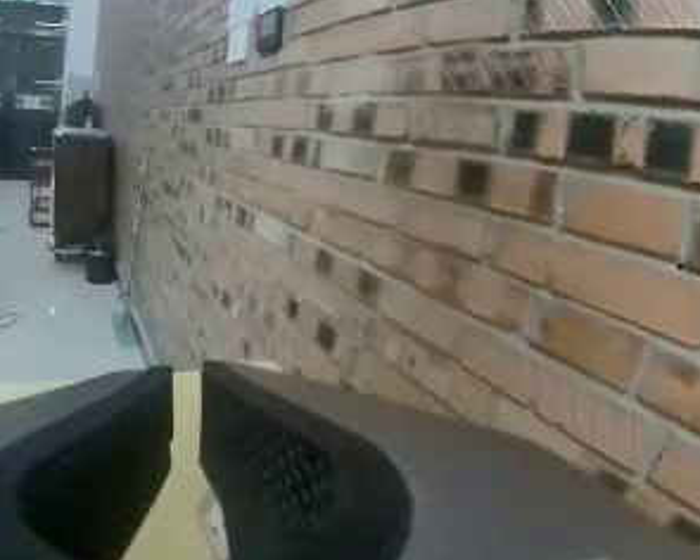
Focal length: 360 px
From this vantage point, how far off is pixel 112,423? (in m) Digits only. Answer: 0.06
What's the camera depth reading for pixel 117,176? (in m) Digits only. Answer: 2.06
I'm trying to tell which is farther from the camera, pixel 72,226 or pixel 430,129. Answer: pixel 72,226
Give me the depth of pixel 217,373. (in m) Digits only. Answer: 0.08
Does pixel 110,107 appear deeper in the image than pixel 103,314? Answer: Yep.
